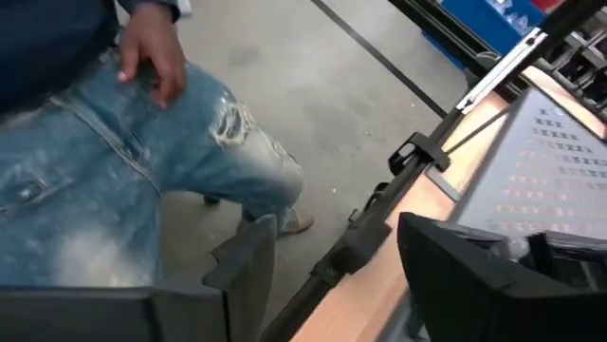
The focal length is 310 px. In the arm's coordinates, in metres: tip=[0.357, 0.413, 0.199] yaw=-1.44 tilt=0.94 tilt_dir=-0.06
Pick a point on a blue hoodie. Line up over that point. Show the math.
Blue hoodie: at (58, 32)
Spot straight below the gripper: (260, 306)
Gap right in the picture: about -0.230 m
Gap up in the picture: about 0.238 m
Picture right, in the arm's axes = (cos(yaw), sin(yaw)) = (cos(-1.44), sin(-1.44)) = (0.130, -0.991)
Picture up, in the arm's axes = (-sin(yaw), cos(yaw)) = (0.991, 0.130)
Move = gap right * picture right + gap up * picture up = -0.230 * (0.130, -0.991) + 0.238 * (0.991, 0.130) = (0.206, 0.259) m
Goal = tip + move = (0.357, 0.413) + (0.206, 0.259) = (0.563, 0.672) m
Length of the move = sqrt(0.206^2 + 0.259^2) = 0.331 m
Lined up before the move (within 0.02 m)? 0.331 >= 0.02, so no
